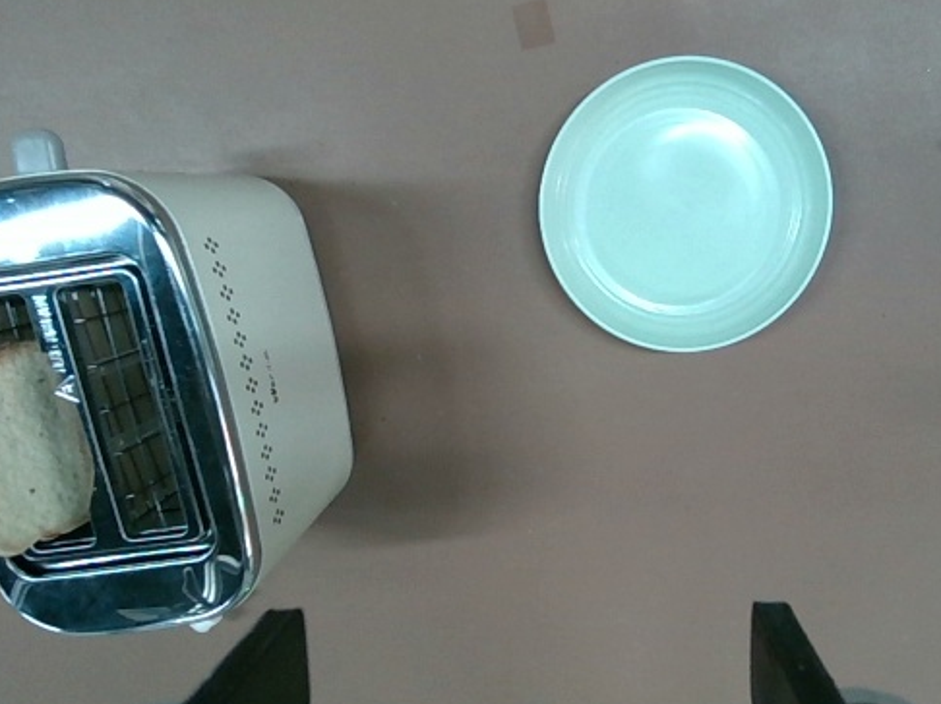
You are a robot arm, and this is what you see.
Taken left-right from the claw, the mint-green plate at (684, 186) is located 8.1 cm to the right.
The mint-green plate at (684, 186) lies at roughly 52.2 cm from the camera.
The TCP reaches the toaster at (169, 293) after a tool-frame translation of 19.5 cm to the left, 6.7 cm up and 21.3 cm forward.
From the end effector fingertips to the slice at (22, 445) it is 35.1 cm.
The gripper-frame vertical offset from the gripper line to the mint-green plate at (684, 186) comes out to 13.6 cm up.
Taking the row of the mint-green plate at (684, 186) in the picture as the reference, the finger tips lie below it.
